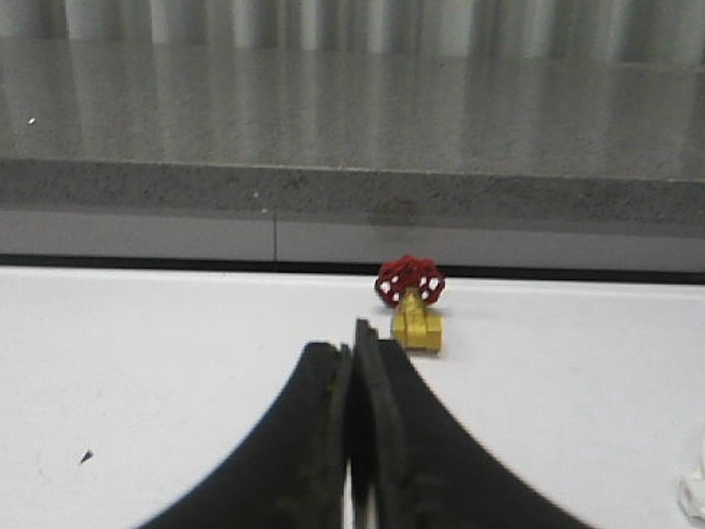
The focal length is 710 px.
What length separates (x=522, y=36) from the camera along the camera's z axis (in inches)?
42.71

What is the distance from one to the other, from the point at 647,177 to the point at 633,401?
202 millimetres

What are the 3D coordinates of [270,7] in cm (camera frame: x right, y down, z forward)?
(-12.4, -39.1, 106.2)

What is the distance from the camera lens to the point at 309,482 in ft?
0.26

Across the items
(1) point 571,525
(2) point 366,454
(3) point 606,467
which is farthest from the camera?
(3) point 606,467

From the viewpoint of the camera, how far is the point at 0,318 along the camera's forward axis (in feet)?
1.70

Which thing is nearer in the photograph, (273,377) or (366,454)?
(366,454)

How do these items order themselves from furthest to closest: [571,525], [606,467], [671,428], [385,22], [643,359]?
[385,22] > [643,359] > [671,428] > [606,467] > [571,525]

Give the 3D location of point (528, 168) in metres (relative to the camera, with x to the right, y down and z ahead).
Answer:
(0.144, -0.079, 0.580)

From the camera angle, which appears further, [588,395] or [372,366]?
[588,395]

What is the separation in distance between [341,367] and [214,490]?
42mm

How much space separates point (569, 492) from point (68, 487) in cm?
25.9

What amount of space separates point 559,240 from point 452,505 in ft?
1.82

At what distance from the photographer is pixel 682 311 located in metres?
0.57

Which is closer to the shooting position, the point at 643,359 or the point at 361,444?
the point at 361,444

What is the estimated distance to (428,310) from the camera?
55.5 cm

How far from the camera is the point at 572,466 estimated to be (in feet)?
1.32

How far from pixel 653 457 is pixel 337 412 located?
36.7 centimetres

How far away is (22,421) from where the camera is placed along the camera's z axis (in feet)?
1.37

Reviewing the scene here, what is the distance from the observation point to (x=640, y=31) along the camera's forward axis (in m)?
1.09

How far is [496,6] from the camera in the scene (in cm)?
107.7

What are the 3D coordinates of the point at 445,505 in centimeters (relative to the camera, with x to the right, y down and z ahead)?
(0.9, 2.4, 7.2)

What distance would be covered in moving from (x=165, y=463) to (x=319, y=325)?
0.17 metres
